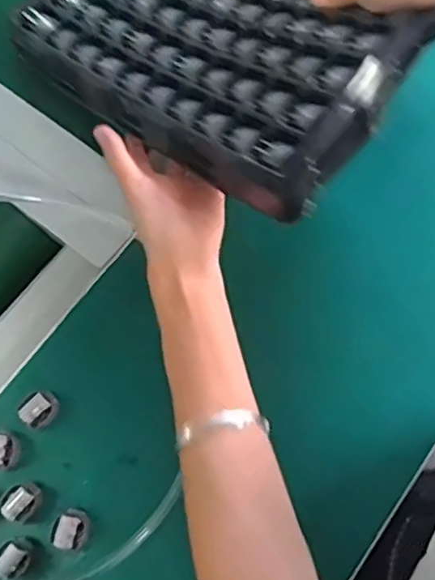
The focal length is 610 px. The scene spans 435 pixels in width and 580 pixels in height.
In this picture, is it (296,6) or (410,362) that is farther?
(410,362)

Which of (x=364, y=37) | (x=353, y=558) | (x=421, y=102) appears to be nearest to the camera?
(x=364, y=37)

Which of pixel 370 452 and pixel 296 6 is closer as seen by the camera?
pixel 296 6

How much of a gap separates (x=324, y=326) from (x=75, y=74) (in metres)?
0.32

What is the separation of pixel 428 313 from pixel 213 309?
0.788 ft

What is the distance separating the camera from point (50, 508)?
467 mm

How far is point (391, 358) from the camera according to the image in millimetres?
573

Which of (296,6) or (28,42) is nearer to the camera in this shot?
(296,6)

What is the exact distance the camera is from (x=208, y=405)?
0.40m

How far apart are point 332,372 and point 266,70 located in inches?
11.06

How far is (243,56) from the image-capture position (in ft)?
1.60

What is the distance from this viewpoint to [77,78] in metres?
0.54

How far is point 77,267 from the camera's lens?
58.7 cm

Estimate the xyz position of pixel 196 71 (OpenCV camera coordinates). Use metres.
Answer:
(-0.017, -0.179, 0.498)

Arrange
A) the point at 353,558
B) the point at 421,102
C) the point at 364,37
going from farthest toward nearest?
the point at 353,558 → the point at 421,102 → the point at 364,37

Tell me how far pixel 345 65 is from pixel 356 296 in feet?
0.72

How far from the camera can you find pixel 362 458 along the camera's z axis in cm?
56.7

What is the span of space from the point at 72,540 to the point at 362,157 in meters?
0.38

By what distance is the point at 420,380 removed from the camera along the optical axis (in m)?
0.57

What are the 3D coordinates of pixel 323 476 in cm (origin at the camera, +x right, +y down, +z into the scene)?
(9.7, 17.0, 56.0)

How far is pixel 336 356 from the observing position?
0.58 metres

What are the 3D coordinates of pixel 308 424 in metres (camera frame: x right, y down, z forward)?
(0.085, 0.125, 0.572)

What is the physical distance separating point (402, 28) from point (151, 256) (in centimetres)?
24.6
